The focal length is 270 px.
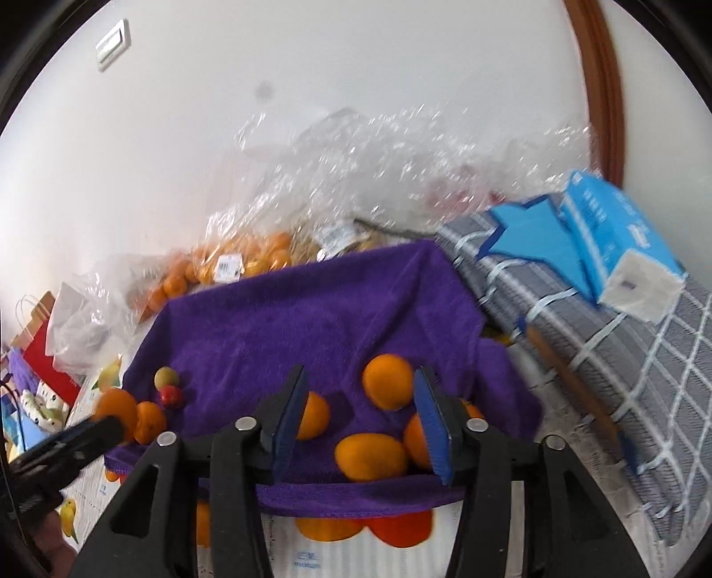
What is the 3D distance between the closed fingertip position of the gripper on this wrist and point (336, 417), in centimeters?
6.1

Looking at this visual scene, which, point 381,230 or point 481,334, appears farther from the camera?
point 381,230

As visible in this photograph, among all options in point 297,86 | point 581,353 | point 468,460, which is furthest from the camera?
point 297,86

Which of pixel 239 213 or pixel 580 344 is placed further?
pixel 239 213

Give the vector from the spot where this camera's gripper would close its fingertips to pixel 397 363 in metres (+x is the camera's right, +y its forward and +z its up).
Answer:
(0.021, 0.034, -0.001)

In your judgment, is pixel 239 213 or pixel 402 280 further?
pixel 239 213

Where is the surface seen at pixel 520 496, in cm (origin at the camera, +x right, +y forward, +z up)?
(9.0, 10.5, -11.0)

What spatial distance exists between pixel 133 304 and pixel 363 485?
0.39m

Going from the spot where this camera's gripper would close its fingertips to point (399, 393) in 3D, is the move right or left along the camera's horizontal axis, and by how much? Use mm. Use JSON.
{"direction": "right", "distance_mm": 21}

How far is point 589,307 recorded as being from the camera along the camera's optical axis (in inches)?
5.76

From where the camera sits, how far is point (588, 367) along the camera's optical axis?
0.369 feet

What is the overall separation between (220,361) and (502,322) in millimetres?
252

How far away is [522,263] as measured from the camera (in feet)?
0.59

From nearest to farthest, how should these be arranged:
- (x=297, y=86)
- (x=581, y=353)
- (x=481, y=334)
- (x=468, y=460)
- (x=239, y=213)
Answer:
(x=468, y=460), (x=581, y=353), (x=481, y=334), (x=297, y=86), (x=239, y=213)

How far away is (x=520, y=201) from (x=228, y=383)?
0.35 meters

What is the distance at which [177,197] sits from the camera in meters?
0.36

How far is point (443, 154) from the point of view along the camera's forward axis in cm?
31.7

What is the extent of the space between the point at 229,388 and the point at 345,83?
393mm

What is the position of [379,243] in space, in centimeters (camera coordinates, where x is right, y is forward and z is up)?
(1.9, 29.0, 6.2)

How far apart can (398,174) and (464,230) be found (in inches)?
6.29

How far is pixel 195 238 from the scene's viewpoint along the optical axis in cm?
41.1

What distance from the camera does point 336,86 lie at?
288 millimetres

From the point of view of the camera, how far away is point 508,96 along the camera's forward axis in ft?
0.93

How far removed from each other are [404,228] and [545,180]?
22.9 cm

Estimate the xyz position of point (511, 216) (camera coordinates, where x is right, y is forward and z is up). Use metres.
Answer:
(0.147, 0.229, 0.084)

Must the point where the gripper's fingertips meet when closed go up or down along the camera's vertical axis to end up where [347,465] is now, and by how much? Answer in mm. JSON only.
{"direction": "down", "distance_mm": 48}

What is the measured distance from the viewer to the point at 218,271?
1.132 feet
